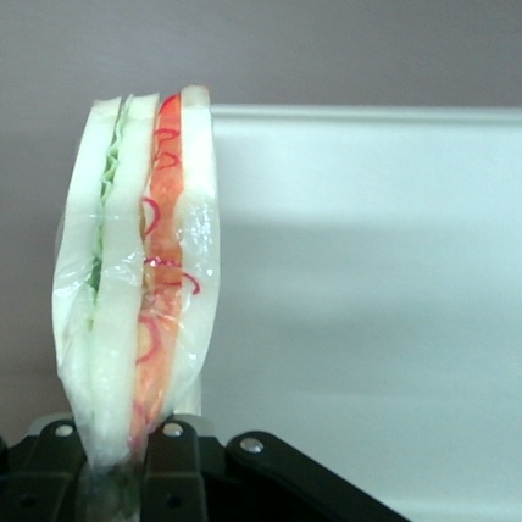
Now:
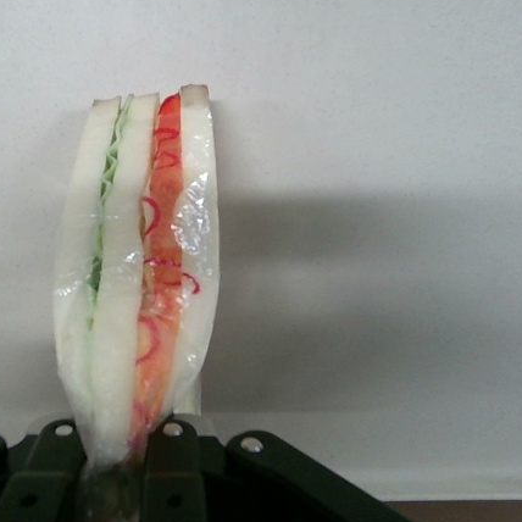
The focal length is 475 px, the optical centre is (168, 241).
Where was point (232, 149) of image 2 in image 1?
[393, 248]
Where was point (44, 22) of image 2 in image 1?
[264, 149]
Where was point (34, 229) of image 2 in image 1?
[233, 298]
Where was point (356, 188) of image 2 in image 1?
[485, 282]
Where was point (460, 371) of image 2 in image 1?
out of view
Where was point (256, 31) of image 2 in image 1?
[421, 165]
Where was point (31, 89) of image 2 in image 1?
[246, 196]
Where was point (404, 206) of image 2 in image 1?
[520, 297]
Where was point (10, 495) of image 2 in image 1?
on the gripper
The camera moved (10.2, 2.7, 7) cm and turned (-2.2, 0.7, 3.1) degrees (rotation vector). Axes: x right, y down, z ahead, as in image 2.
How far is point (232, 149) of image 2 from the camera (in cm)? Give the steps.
In image 1: (393, 248)
Lens distortion: small
With the camera's turn undone = (393, 248) rotated by (2.2, -0.7, -3.1) degrees = (386, 218)
Disparity in x = 386 − 232 = 154 px
Pixels from centre = 386 − 168 = 218 px
Depth = (focal length × move right − pixels from centre × move ahead) / disparity = (475 × 10.2 − 218 × 7) / 154 = (4845 − 1526) / 154 = 3319 / 154 = 21.6 cm
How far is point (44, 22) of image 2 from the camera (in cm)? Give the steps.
In image 1: (264, 149)
Lens distortion: small
With the camera's turn undone = (264, 149) rotated by (2.2, -0.7, -3.1) degrees = (253, 125)
Disparity in x = 253 − 44 = 209 px
Pixels from centre = 253 − 168 = 85 px
Depth = (focal length × move right − pixels from centre × move ahead) / disparity = (475 × 10.2 − 85 × 7) / 209 = (4845 − 595) / 209 = 4250 / 209 = 20.3 cm
